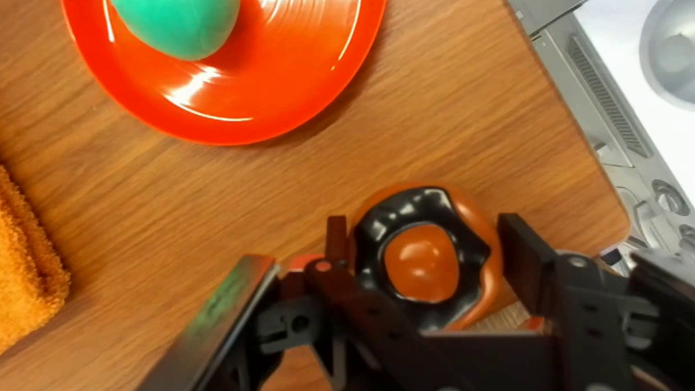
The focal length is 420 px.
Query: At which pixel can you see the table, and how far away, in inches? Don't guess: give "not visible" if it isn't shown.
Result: (259, 200), 10.6 inches
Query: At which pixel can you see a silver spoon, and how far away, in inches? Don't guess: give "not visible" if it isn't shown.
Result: not visible
